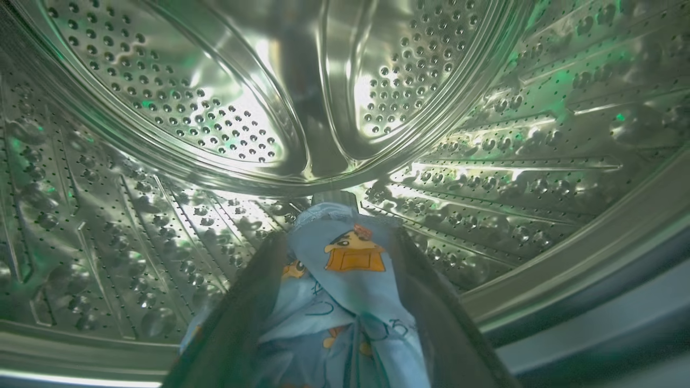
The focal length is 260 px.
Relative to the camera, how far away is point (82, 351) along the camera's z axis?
0.427 feet

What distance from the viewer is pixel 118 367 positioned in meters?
0.133

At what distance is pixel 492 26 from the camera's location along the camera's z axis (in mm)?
262

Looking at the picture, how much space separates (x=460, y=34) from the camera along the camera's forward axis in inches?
10.67
